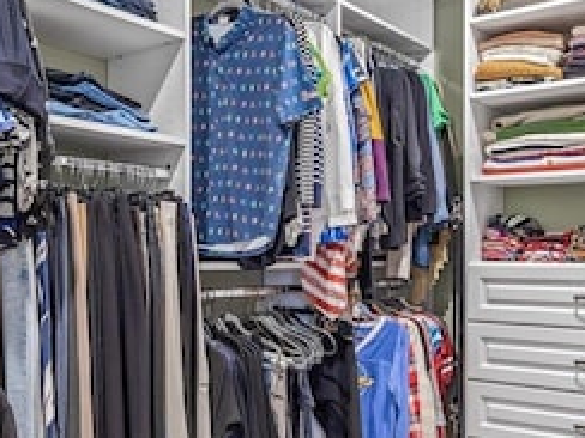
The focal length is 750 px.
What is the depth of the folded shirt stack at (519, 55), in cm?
279.3
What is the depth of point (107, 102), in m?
1.876
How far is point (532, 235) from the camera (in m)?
2.859
